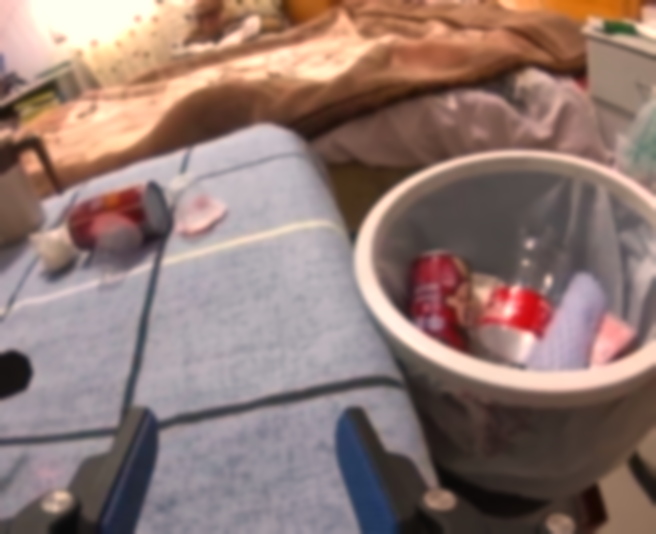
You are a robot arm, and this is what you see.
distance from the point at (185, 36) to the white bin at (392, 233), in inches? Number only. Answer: 106.1
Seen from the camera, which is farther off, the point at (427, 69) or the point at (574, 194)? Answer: point at (427, 69)
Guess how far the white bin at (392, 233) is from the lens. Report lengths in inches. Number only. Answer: 12.8
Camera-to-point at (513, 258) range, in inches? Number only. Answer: 12.9
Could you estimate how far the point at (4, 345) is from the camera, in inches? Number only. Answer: 10.7
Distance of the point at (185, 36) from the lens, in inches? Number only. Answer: 93.9
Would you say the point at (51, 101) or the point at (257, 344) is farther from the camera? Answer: point at (51, 101)
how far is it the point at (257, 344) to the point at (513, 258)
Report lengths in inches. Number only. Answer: 8.6
